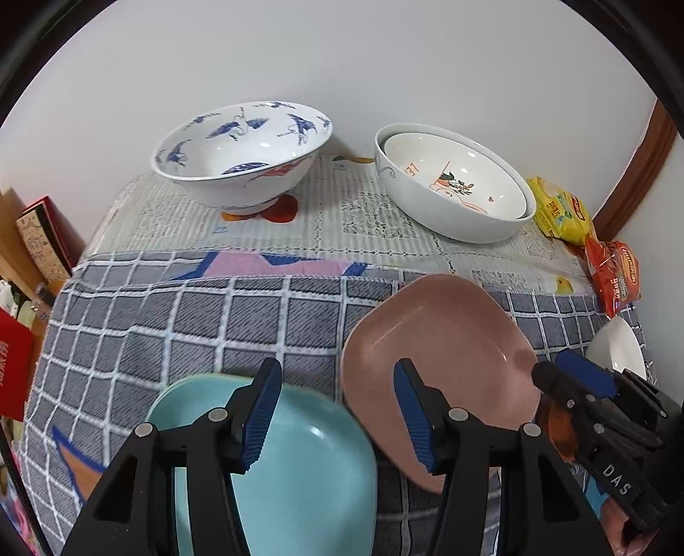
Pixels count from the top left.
please estimate depth for pixel (479, 252) Answer: 0.25 m
How far does the camera sit from the blue-patterned porcelain bowl? Don't guess: give missing if it isn't shown. Answer: 0.27 m
The square turquoise plate at (299, 470) is how far from the camera? Don't guess: give missing if it isn't shown. Answer: 0.13 m
